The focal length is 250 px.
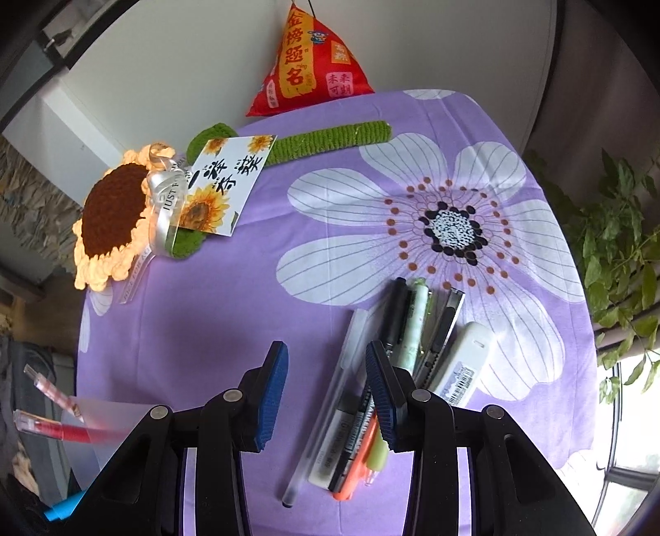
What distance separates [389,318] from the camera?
149mm

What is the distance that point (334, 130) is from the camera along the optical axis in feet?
0.67

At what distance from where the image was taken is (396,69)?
354 millimetres

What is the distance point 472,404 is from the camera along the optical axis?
125 mm

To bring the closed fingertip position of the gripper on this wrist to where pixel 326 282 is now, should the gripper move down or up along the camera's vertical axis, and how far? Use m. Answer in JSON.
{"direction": "up", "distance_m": 0.036}

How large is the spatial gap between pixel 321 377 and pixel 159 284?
7.31 inches

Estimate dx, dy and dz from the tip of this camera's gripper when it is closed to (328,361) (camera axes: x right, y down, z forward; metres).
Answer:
(0.000, 0.014, 0.027)

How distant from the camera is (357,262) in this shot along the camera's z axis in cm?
17.6

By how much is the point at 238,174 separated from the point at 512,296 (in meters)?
0.24

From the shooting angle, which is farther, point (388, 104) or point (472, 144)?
point (388, 104)

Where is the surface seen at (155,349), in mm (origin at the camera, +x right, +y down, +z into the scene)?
(-159, 62, 190)

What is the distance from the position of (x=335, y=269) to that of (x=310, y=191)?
7.7 centimetres

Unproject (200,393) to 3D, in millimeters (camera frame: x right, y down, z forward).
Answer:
(-99, 87, 166)

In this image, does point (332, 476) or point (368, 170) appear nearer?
point (332, 476)

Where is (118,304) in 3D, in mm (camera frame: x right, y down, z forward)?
(-250, 27, 226)

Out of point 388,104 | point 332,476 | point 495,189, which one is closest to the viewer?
point 332,476

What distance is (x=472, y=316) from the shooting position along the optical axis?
0.475 feet

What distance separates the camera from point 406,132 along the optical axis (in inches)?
8.36

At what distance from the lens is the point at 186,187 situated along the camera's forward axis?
196 millimetres

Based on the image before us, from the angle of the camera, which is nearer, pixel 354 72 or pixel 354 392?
pixel 354 392

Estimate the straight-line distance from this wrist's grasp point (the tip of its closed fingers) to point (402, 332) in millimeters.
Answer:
45

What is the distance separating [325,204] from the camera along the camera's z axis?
7.82 inches

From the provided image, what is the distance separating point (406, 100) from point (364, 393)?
0.30 m

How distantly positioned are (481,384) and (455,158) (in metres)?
0.19

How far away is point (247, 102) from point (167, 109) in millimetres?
180

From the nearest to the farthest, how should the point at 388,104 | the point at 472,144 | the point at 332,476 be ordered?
1. the point at 332,476
2. the point at 472,144
3. the point at 388,104

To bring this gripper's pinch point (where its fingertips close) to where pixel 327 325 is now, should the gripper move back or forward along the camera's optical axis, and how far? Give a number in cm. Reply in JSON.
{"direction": "forward", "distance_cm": 3.6}
